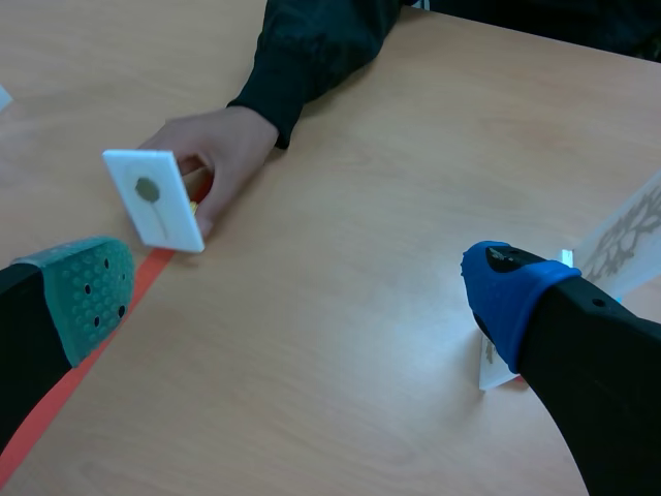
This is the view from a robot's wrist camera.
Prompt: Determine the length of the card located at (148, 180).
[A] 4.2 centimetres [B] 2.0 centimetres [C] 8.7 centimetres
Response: [C] 8.7 centimetres

